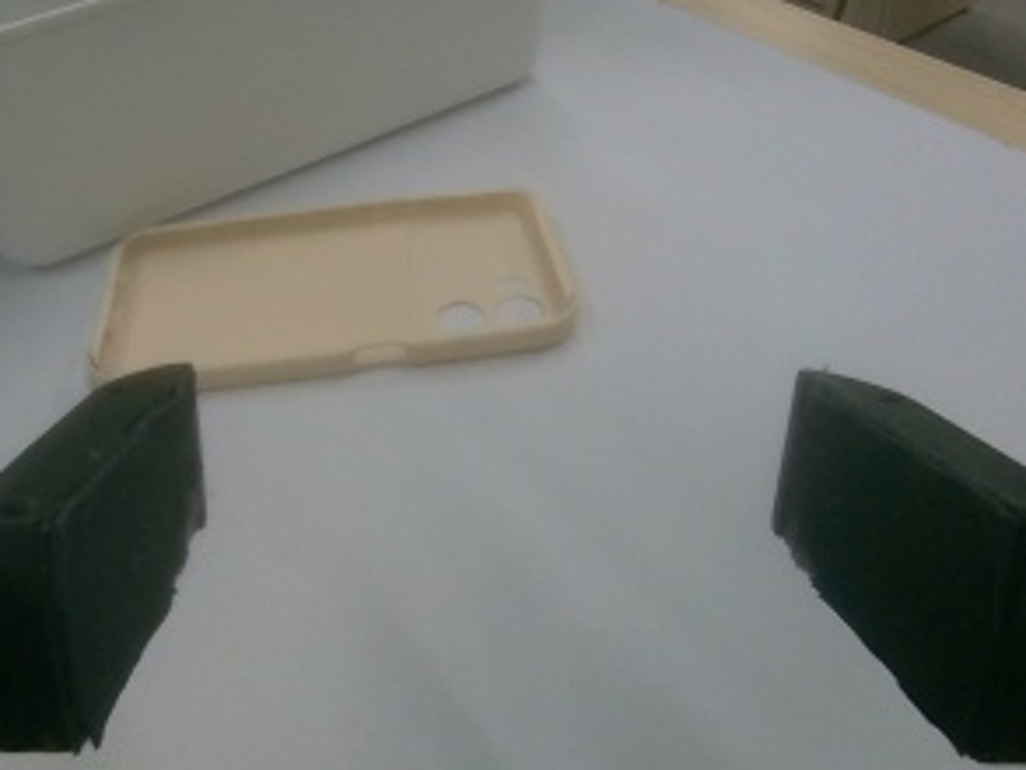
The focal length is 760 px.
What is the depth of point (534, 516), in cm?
21.8
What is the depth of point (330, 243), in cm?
30.3
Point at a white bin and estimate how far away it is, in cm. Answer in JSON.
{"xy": [124, 71], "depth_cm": 26.5}
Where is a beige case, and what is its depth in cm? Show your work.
Pixel: (313, 292)
Edge pixels: (104, 316), (567, 267)
Size in pixels = sqrt((567 - 104)^2 + (316 - 267)^2) = 466 px
Physical size: about 17.1 cm
Distance from the camera = focal length * physical size / size in pixels = 760 * 17.1 / 466 = 27.9 cm
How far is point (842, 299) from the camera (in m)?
0.271
